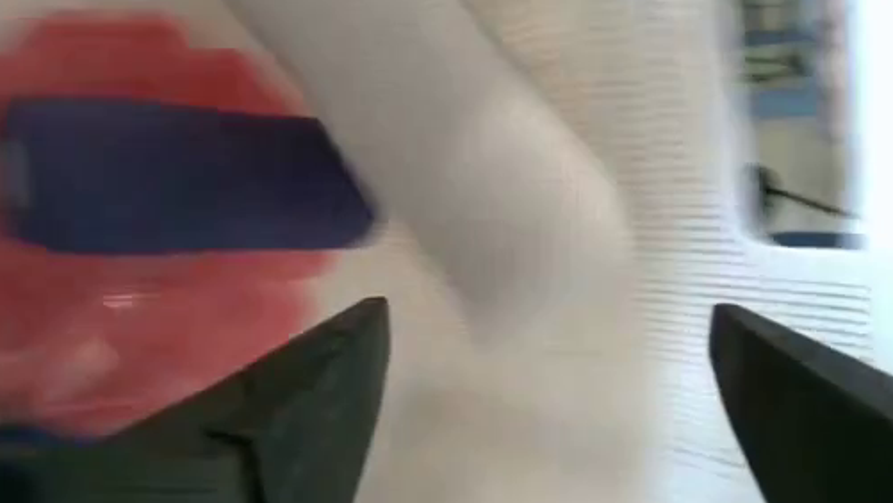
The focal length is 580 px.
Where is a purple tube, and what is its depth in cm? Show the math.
Pixel: (166, 173)
Endpoints: (181, 252), (185, 106)
Apparent size = sqrt((185 - 181)^2 + (252 - 106)^2) = 146 px
Actual size ≈ 3.8 cm
Distance from the camera = focal length * actual size / apparent size = 580 * 3.8 / 146 = 15.1 cm
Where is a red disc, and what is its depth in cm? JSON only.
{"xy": [102, 291], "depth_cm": 15.3}
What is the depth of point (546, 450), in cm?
24.7
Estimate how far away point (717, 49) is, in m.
0.157
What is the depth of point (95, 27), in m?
0.155
